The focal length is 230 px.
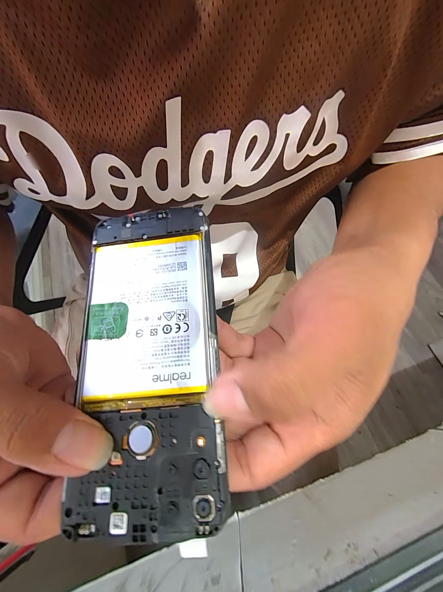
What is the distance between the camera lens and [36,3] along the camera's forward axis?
0.10 meters

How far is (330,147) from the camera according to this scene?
0.621 feet

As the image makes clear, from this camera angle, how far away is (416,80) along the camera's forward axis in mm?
158

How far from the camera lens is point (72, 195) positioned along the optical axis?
7.31 inches

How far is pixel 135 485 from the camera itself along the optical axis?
0.321 feet

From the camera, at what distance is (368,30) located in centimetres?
12.5

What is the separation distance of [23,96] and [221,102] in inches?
4.63

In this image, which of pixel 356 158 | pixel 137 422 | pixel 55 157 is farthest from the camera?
pixel 356 158

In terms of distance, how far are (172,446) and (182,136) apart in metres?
0.18

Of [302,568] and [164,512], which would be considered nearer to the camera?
[164,512]

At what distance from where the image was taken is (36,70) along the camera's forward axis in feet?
0.41

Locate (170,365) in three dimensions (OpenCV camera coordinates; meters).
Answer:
(-0.025, 0.034, 0.114)

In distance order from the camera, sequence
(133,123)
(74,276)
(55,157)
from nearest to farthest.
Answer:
1. (133,123)
2. (55,157)
3. (74,276)

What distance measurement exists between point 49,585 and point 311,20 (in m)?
1.04

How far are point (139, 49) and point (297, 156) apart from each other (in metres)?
0.12

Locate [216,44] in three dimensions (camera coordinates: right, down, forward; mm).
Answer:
(-3, -128, 118)

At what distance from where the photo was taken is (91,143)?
0.491ft

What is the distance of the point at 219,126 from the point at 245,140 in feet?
0.07

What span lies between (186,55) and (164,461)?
0.20 metres

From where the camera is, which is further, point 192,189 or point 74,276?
point 74,276

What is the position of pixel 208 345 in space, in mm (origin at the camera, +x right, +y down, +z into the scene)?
(-7, 25, 116)

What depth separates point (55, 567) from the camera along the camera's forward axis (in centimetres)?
57.0

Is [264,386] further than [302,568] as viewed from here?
No
